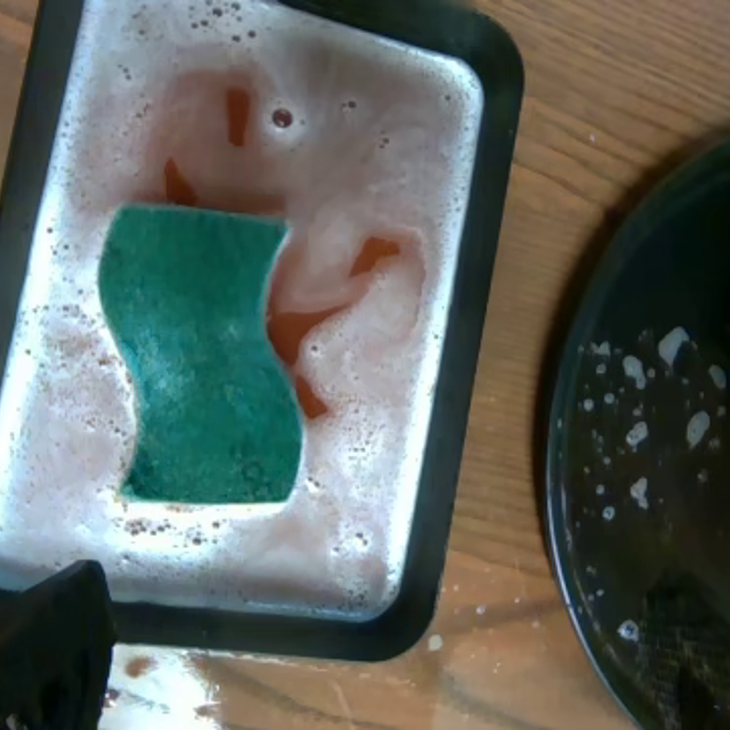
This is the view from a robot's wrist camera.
<question>side-to-side offset of the soapy rectangular tray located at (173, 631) from fingertips
(Unit: centimetres) Digits only. Use signs: + is right.</question>
<answer>-8.2</answer>
<question>If we only count the gripper's forward direction, how far is the green sponge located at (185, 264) from the fingertips (centimetres)? Digits only.</question>
<answer>17.8</answer>
<question>In this wrist-cam shot, is the green sponge on the left or the right side of the fingers?</question>
<answer>left</answer>
